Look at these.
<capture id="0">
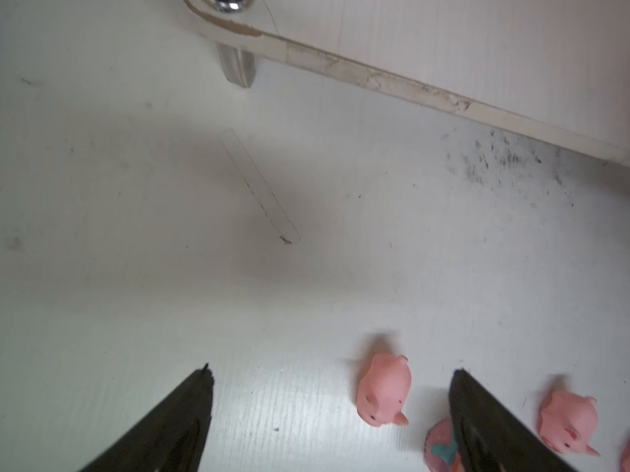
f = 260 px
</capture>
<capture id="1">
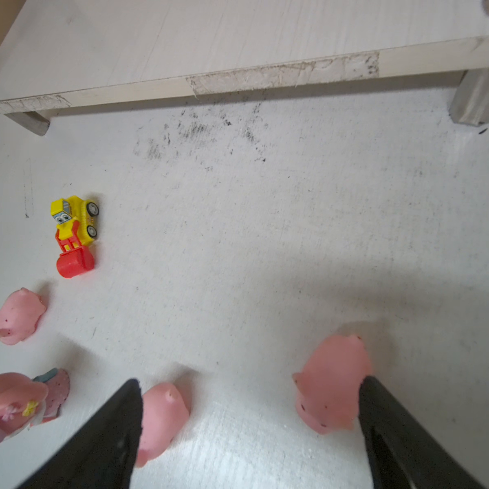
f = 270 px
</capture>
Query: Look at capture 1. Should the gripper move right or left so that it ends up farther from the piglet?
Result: right
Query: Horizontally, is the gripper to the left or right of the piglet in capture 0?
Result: left
